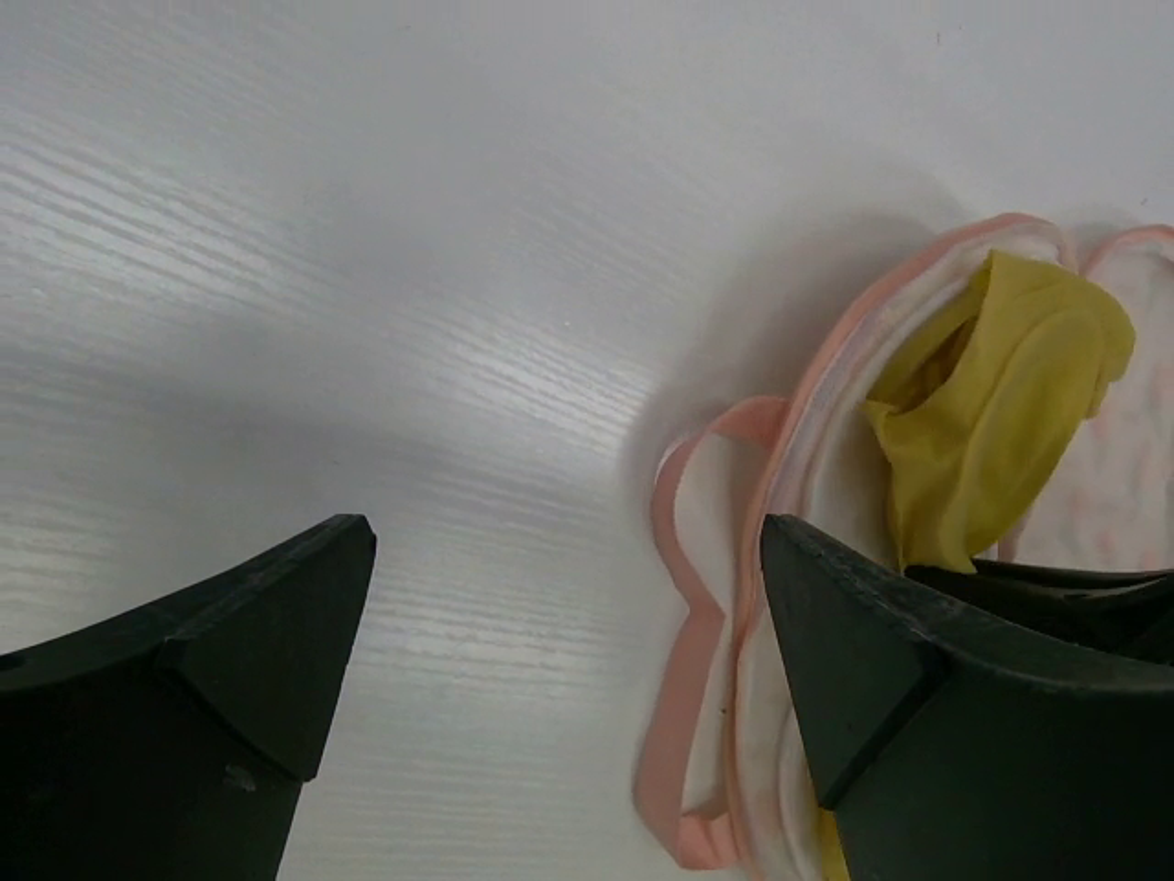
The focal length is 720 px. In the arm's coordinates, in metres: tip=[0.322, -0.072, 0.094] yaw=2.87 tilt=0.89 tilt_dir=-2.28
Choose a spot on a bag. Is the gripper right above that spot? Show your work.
Bag: at (826, 476)
Where the gripper would land: (449, 477)
Offset right in the image ≈ 0.129 m
Offset up in the image ≈ -0.006 m
Image right, in the arm's axes = (cos(yaw), sin(yaw)) = (cos(2.87), sin(2.87)) = (-0.963, 0.268)
Image up, in the arm's axes = (-sin(yaw), cos(yaw)) = (-0.268, -0.963)
Move = offset right * image right + offset up * image up = 0.129 * (-0.963, 0.268) + (-0.006) * (-0.268, -0.963) = (-0.123, 0.040) m
Goal = tip + move = (0.322, -0.072) + (-0.123, 0.040) = (0.199, -0.032) m
Length of the move = sqrt((-0.123)^2 + 0.040^2) = 0.129 m
Lined up (within 0.02 m)? 0.129 >= 0.02, so no
